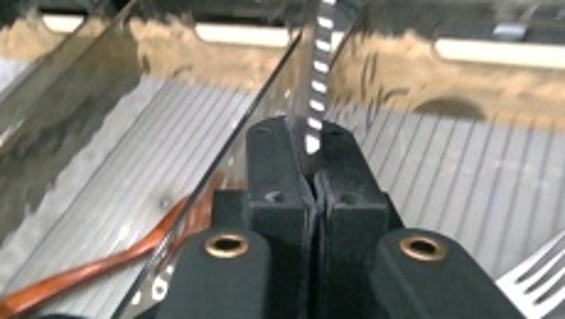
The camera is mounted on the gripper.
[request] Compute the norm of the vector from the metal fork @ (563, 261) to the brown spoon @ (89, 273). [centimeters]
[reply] 24.9 cm
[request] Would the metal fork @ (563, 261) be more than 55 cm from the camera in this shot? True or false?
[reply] false
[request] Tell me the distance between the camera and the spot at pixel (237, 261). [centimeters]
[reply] 6.7 cm
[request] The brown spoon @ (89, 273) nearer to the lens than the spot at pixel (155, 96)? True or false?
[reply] true
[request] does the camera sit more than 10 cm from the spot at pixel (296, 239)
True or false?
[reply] false
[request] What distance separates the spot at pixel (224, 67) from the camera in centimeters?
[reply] 40.4 cm
